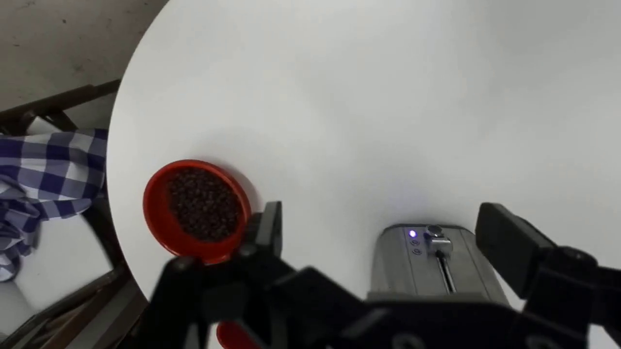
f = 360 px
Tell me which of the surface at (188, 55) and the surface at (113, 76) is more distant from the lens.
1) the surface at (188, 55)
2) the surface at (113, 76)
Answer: 2
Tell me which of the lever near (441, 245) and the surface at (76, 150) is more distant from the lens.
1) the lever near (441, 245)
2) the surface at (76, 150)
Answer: 2
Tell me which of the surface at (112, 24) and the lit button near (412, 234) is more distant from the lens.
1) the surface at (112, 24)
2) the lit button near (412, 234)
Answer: 1
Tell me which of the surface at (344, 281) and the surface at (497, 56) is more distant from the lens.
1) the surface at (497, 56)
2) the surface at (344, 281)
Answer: 2
